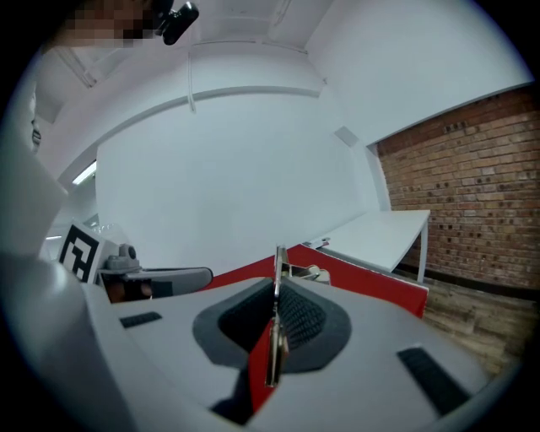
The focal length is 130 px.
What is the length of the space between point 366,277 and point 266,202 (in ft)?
2.383

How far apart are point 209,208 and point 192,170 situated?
30.1 cm

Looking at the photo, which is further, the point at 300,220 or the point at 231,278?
the point at 300,220

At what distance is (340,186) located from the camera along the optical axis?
108.8 cm

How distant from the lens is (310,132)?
3.355 ft

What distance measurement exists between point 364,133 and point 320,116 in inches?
18.69

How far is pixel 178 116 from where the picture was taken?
724 millimetres

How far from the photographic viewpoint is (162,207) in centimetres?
71.0

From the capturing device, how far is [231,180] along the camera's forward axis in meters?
0.839

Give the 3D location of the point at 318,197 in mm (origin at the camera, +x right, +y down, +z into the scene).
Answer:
(384, -140, 1019)

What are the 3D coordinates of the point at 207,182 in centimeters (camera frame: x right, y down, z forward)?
(-43.7, -21.8, 79.7)

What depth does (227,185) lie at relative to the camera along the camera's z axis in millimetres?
832

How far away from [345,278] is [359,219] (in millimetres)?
813

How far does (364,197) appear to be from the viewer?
1155 millimetres

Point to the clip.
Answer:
[277,274]

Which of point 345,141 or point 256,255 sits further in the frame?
point 345,141

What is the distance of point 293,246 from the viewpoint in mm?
954

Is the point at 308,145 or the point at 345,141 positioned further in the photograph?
the point at 345,141
